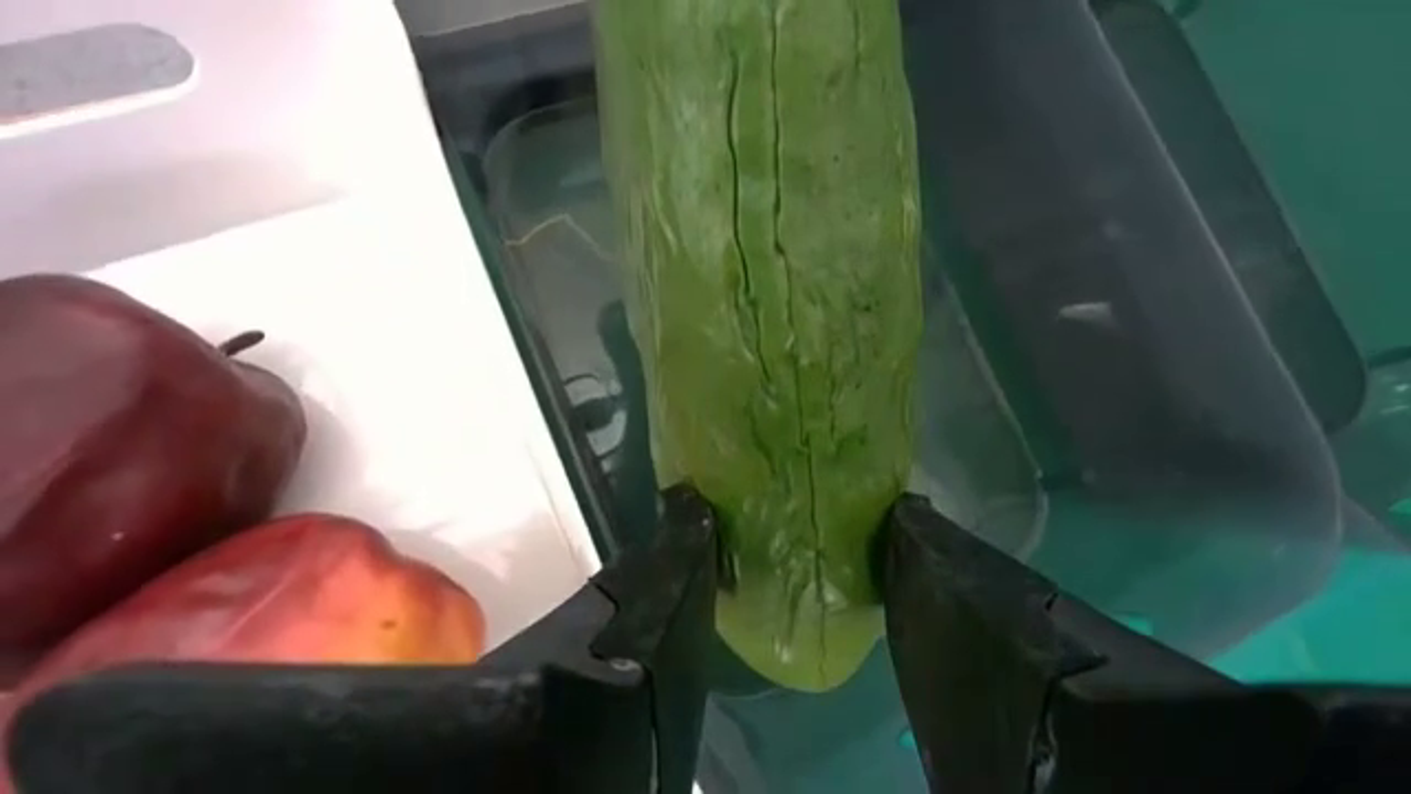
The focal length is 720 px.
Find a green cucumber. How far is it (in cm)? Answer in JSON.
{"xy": [772, 287], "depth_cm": 9.0}
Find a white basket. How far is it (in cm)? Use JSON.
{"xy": [331, 287], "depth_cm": 18.6}
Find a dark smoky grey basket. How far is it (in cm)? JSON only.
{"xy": [1147, 376], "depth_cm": 17.7}
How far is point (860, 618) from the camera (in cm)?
9.4
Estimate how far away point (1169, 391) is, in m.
0.172
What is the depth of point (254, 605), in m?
0.119
